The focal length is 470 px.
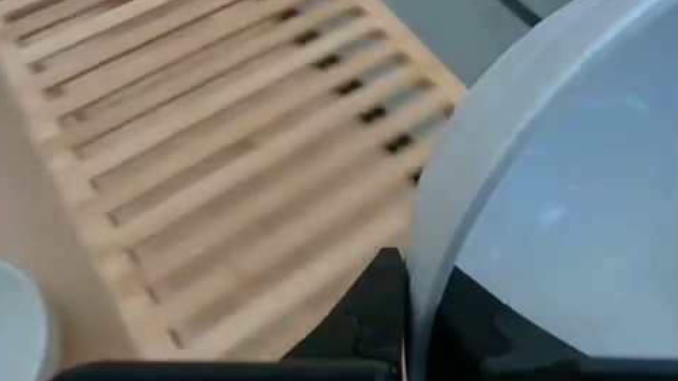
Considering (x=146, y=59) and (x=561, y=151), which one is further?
(x=146, y=59)

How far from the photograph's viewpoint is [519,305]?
0.125 metres

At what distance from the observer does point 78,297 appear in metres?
0.416

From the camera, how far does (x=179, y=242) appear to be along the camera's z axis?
0.264 meters

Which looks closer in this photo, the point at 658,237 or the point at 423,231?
the point at 423,231

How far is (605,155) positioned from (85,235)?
0.261m

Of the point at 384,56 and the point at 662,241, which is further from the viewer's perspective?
the point at 384,56

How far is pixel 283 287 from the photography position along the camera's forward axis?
0.252 m

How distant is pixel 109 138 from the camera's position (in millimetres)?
291

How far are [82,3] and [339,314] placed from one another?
0.359 meters

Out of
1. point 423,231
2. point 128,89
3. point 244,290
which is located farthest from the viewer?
point 128,89

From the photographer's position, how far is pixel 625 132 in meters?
0.120

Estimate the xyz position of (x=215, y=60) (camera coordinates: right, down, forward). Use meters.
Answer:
(-0.083, -0.087, 0.316)

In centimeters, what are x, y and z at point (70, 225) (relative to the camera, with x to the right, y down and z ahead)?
(-25.2, 3.3, 44.3)

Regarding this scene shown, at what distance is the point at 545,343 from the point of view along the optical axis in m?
0.062

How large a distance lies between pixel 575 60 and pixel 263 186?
0.741 feet

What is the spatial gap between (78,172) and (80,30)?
0.112 metres

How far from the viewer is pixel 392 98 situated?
30.6 cm

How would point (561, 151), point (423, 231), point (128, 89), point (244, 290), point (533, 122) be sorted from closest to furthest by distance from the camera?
1. point (533, 122)
2. point (423, 231)
3. point (561, 151)
4. point (244, 290)
5. point (128, 89)

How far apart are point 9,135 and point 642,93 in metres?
0.558

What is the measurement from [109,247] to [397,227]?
0.162m

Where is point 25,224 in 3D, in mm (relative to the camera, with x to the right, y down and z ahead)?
(-295, 32, 445)

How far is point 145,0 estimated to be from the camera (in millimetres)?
339
